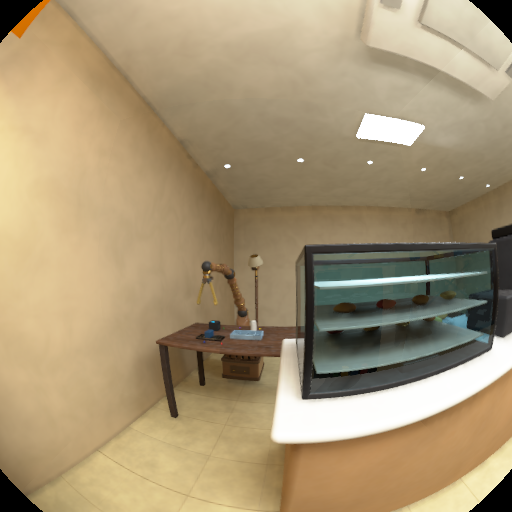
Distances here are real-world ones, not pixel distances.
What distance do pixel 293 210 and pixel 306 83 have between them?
370.3 centimetres

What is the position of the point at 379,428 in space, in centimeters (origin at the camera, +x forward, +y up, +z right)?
(32.8, -47.2, 33.8)

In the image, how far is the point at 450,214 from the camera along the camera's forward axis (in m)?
4.170

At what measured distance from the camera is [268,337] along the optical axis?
5.646 feet

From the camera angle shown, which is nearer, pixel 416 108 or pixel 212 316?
pixel 416 108

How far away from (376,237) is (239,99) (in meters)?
4.619

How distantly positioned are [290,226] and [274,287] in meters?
1.588

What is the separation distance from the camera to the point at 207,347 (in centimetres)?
142.7

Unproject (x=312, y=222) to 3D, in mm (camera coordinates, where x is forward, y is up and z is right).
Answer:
(4933, 854, 1440)

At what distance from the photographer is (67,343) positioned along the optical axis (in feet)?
2.624

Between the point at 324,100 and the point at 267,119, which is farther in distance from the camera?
the point at 267,119

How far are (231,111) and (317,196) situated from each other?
304.2cm

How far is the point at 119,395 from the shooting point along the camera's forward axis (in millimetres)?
1126

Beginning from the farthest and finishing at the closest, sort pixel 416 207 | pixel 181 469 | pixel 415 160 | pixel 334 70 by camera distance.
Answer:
1. pixel 416 207
2. pixel 415 160
3. pixel 334 70
4. pixel 181 469

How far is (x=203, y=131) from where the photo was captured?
85.02 inches

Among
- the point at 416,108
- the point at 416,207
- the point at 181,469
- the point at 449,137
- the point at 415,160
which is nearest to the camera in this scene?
the point at 181,469

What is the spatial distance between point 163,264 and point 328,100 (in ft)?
8.446

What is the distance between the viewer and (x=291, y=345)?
1127 mm

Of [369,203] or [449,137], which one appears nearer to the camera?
[449,137]

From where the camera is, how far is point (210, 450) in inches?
40.03

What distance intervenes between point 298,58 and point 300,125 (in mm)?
988

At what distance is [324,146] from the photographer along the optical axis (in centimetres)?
247.3

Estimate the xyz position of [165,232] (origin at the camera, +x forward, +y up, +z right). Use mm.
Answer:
(2139, 270, -1041)
